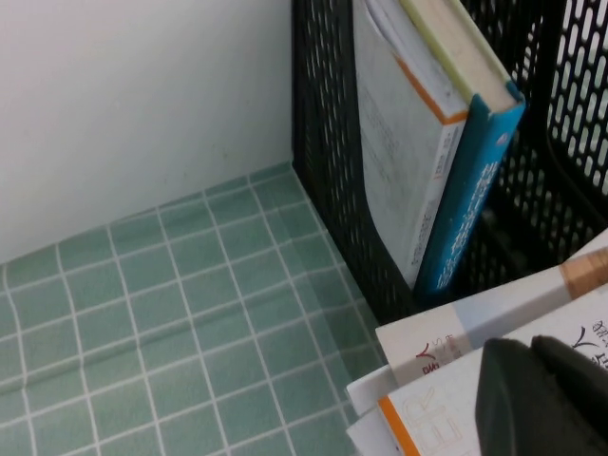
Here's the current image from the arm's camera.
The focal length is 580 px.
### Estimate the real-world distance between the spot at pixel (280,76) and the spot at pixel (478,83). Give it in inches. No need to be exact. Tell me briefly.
Around 11in.

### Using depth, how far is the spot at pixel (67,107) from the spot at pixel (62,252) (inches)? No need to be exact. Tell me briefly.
It's about 7in.

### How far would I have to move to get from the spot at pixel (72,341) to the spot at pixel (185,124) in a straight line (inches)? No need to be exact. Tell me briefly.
Close to 9in.

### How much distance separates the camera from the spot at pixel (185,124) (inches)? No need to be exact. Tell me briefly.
It's about 21in away.

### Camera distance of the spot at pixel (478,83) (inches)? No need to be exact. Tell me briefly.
It's 11in away.

